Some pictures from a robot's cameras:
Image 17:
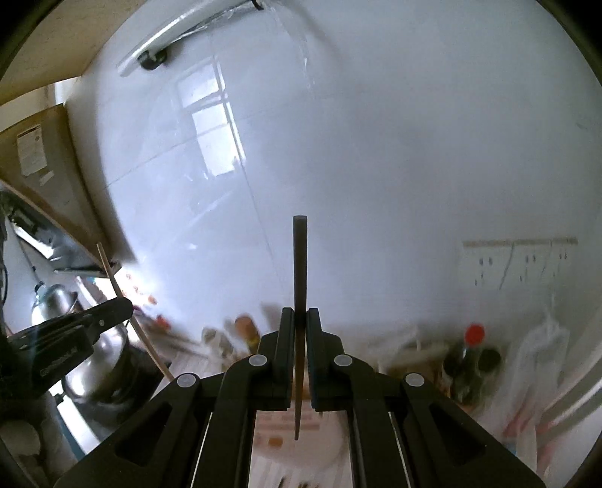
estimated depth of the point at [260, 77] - 7.5 inches
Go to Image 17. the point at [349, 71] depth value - 6.7 inches
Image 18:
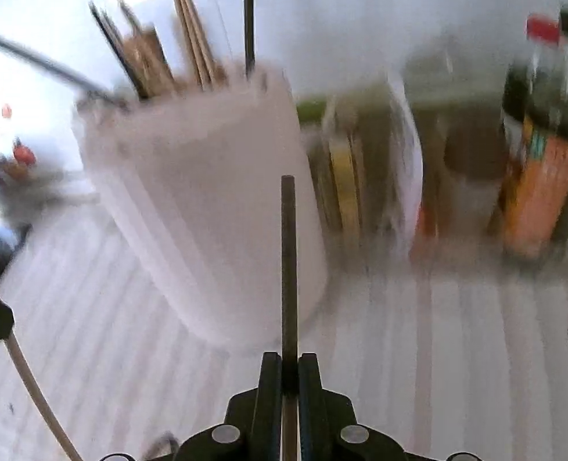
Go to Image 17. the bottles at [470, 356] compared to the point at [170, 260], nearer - The bottles at [470, 356]
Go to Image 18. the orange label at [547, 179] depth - 10.8 inches
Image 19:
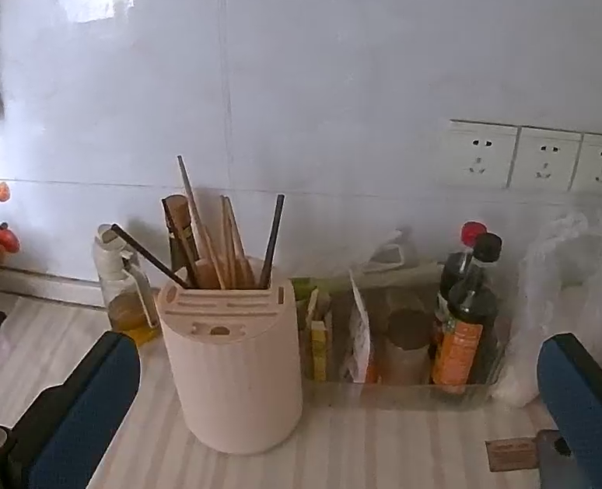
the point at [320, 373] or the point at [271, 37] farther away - The point at [320, 373]
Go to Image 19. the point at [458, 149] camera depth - 21.8 inches
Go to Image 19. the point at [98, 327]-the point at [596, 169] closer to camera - The point at [596, 169]
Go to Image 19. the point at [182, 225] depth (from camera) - 23.5 inches
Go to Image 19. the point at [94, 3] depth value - 19.2 inches
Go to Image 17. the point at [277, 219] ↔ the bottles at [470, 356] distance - 15.2 inches
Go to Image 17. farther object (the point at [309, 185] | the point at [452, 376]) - The point at [452, 376]
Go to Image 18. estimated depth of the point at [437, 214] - 13.4 inches
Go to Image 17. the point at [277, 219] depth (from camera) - 11.4 inches
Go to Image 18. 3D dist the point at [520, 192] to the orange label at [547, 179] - 1.3 inches
